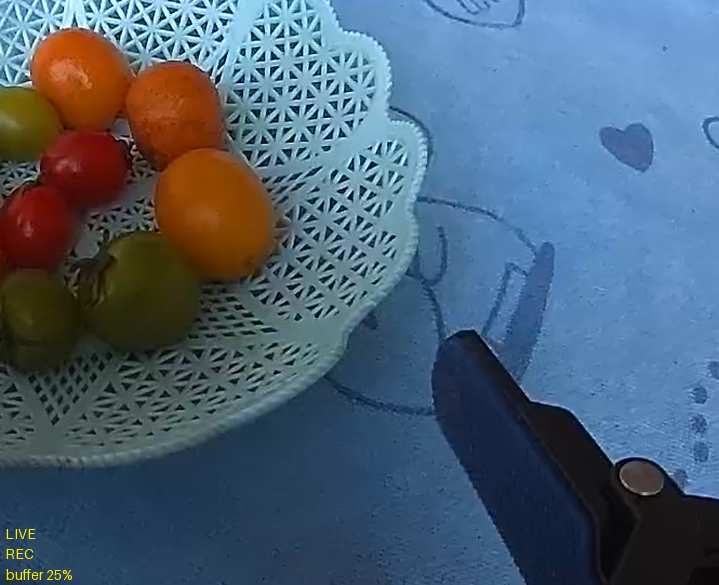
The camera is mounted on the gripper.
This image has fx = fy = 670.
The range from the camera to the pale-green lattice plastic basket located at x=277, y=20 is 23 cm.
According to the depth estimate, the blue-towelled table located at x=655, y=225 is 27 cm from the camera.
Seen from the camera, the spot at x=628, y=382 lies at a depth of 23 cm.
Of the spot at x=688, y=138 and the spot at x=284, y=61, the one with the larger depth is the spot at x=688, y=138.
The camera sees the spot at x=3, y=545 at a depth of 15 cm.
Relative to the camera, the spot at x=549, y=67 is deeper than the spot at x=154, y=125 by 12 cm.
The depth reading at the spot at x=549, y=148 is 29 cm.
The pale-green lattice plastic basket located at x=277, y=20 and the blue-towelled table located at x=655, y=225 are 18 cm apart.
